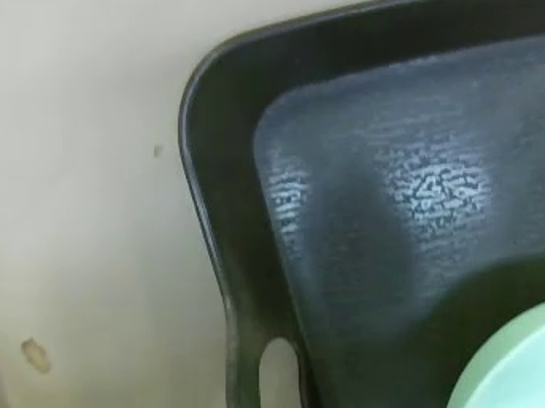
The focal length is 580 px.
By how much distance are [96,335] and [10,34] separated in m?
0.12

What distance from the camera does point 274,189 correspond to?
0.653 ft

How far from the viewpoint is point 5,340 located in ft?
0.66

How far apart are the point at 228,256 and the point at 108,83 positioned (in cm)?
7.3

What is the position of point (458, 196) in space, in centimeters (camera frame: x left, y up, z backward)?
(-6.7, 0.4, -20.3)

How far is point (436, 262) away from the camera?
205mm

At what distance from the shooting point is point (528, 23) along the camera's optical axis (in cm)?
18.9

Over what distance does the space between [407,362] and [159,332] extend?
94 millimetres

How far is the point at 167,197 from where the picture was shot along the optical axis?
199mm

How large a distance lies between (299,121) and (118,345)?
105 mm

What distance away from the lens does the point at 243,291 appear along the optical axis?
0.655 ft

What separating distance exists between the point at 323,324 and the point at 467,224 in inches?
2.56

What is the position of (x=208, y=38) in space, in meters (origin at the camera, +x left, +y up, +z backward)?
(0.022, 0.057, -0.194)

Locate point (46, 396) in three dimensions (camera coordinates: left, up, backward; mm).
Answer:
(90, -73, -206)

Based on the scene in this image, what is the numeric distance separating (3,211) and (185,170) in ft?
0.23

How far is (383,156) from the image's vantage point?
0.659ft

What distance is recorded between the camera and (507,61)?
0.20 m

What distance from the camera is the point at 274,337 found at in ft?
0.67
